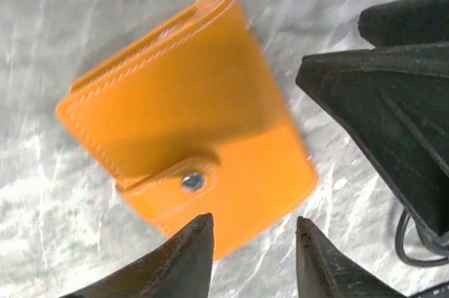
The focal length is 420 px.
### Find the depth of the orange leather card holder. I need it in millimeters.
About 156 mm.

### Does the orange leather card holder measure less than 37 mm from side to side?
No.

